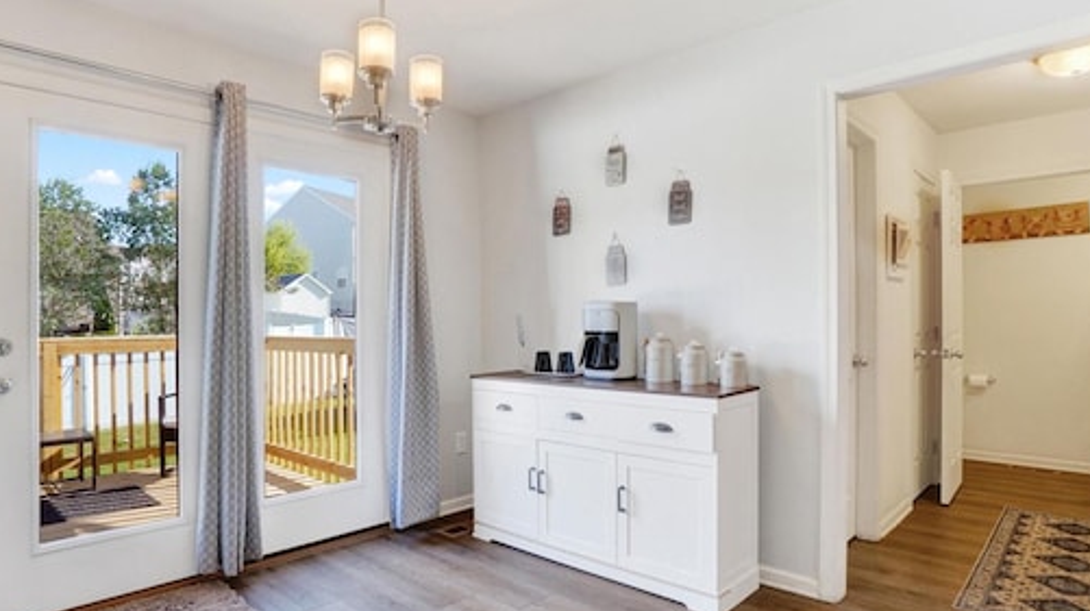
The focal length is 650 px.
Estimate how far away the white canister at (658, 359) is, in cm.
302.9
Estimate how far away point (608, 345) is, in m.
3.172
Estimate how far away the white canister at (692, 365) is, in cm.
283.3
